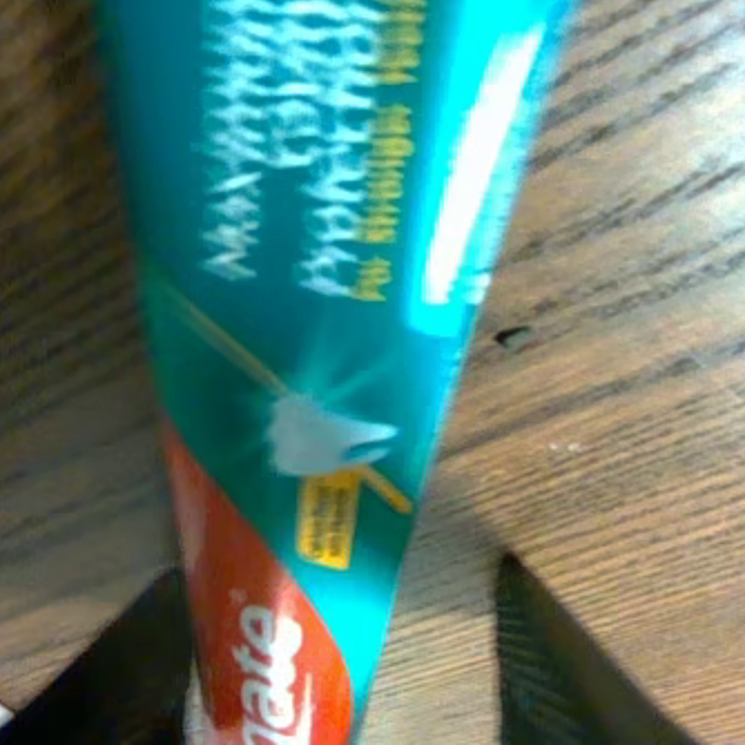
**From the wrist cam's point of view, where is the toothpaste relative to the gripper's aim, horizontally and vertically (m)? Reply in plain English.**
Depth aside, aligning with the toothpaste needs a move of 0.001 m right and 0.068 m up.

